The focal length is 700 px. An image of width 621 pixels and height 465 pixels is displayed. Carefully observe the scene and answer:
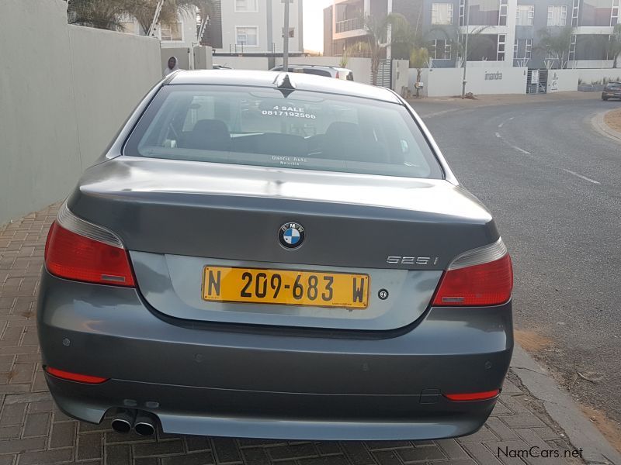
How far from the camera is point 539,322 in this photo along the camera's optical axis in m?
5.25

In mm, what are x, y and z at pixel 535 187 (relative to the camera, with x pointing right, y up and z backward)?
(3728, 753, -11633)

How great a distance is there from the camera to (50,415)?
3.27 meters

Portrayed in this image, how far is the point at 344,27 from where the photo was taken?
6819 centimetres

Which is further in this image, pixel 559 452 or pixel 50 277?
pixel 559 452

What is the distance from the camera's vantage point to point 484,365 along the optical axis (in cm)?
255

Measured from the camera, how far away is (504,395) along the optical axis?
149 inches

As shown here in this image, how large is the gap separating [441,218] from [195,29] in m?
53.9

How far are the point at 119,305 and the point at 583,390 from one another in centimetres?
290

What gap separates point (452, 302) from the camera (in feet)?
8.26

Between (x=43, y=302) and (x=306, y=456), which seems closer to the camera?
(x=43, y=302)

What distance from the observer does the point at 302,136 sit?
341cm

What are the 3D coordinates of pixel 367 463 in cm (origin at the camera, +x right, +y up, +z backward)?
(24, -98, -298)

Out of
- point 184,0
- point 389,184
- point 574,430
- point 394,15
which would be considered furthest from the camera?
point 394,15

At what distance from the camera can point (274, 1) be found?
5553 cm

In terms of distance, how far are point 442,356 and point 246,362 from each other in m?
0.69

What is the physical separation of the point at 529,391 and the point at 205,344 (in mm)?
2235

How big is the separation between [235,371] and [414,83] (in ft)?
178

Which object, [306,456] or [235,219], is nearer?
[235,219]

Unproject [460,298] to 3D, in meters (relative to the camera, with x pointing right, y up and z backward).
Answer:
(0.54, -0.24, -2.53)

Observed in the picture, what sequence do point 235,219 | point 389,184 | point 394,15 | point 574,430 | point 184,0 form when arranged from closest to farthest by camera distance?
1. point 235,219
2. point 389,184
3. point 574,430
4. point 184,0
5. point 394,15

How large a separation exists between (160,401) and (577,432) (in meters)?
2.13

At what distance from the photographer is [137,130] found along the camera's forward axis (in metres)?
3.32
